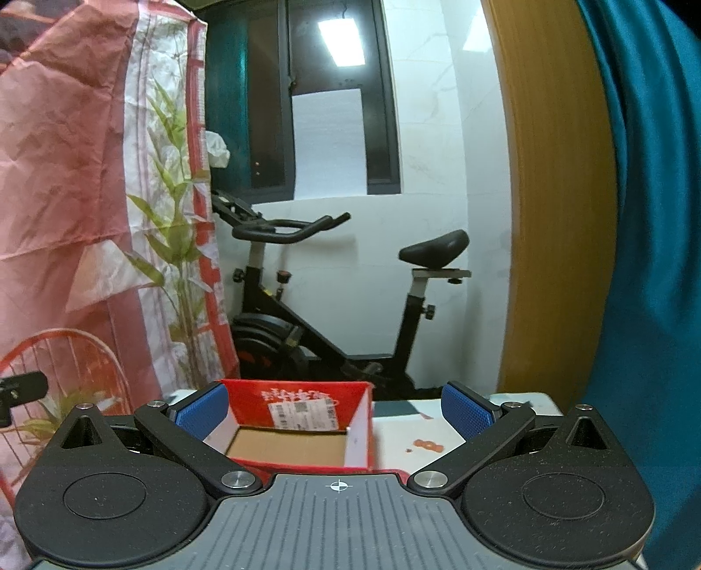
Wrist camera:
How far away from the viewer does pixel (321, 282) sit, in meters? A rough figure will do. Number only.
1.44
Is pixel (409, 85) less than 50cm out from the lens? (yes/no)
No
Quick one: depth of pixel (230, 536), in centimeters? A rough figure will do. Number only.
4
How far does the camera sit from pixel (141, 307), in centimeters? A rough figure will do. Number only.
70
